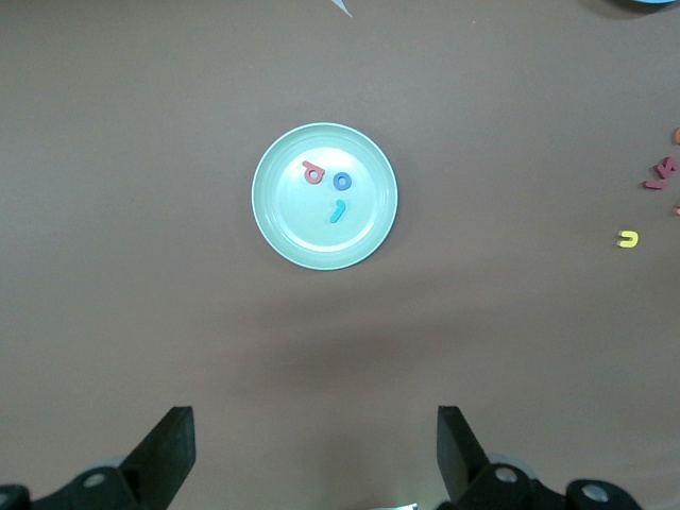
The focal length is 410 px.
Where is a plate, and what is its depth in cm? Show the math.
Position in the image: (324, 183)
Opposite edges: (324, 123), (324, 269)
Size in the image = 269 - 123 = 146 px
Physical size ~ 19.6 cm
Depth = focal length * physical size / size in the image = 410 * 19.6 / 146 = 55.0 cm
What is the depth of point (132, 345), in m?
0.623
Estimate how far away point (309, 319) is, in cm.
61.1
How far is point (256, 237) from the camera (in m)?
0.593
